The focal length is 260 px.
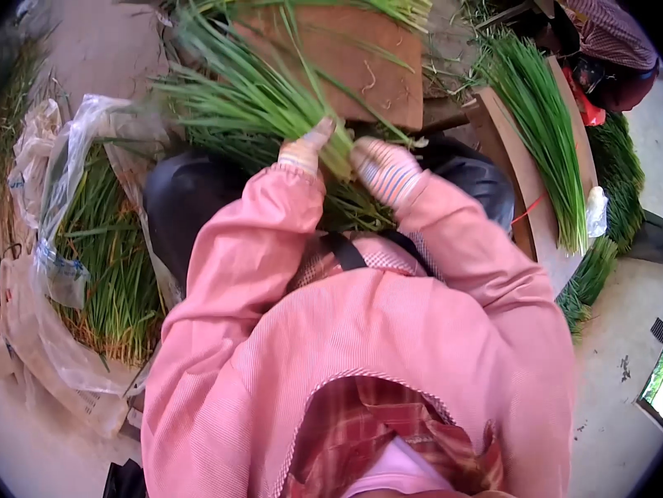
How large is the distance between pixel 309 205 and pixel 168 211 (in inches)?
6.85

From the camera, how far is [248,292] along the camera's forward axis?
0.855ft

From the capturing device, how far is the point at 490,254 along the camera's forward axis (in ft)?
0.828

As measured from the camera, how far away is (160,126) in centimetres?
40.1

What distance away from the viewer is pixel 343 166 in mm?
334

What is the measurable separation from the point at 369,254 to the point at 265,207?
0.148 m

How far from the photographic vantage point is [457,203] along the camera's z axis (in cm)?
27.6

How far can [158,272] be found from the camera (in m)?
0.438

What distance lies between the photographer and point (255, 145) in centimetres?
51.0

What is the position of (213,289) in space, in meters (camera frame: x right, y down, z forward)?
(-0.124, 0.043, 0.247)

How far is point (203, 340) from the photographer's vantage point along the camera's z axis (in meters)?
0.225

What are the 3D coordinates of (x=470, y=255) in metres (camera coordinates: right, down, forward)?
(0.162, 0.007, 0.264)

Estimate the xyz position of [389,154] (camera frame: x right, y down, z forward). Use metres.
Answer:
(0.072, -0.116, 0.292)

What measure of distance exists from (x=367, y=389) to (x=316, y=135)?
0.275 metres

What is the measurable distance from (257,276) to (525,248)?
600 millimetres

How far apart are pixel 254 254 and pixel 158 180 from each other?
0.154m

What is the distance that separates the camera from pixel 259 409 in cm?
13.8
